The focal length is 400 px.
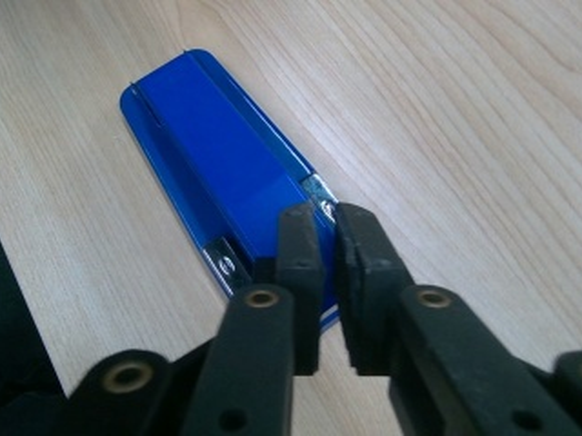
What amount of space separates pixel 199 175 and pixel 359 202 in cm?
6.7

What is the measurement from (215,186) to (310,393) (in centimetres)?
8.3

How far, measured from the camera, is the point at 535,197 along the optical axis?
0.164 meters

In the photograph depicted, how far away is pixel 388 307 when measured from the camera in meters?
0.078

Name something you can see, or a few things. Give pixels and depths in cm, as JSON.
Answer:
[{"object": "stapler", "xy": [217, 144], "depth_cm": 14.2}]

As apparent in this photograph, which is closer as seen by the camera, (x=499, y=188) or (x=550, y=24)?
(x=499, y=188)

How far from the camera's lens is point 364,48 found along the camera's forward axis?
189 millimetres

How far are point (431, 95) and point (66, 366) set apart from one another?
0.627 ft

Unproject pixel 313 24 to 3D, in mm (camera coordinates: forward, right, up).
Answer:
(194, 11, 96)

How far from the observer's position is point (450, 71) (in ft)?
0.600

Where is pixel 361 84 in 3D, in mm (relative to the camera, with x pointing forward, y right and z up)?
(183, 32, 62)

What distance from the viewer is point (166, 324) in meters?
0.155

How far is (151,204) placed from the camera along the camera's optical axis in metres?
0.170

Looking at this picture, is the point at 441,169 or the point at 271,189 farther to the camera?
the point at 441,169

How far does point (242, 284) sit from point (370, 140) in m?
0.088

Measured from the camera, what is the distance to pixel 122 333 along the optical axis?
155 millimetres

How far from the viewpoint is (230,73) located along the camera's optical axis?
188 mm
